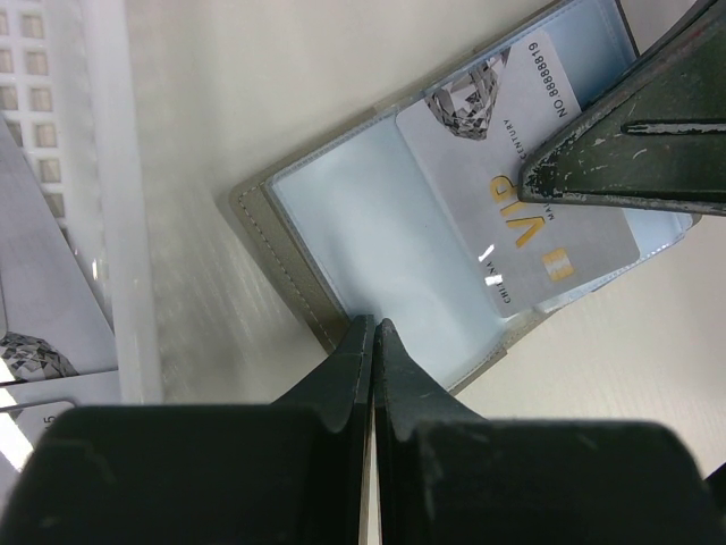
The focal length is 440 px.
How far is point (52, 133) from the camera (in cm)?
12.1
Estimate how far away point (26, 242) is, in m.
0.118
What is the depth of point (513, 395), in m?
0.177
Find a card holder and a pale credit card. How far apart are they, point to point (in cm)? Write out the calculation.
Card holder: at (356, 235), depth ~ 14.9 cm
Pale credit card: at (470, 135), depth ~ 15.1 cm
Difference in the image plane ~ 5.2 cm
Depth difference = 15.1 - 14.9 = 0.2 cm
Distance = sqrt(difference in the image plane**2 + depth difference**2) = sqrt(5.2**2 + 0.2**2) = 5.2 cm
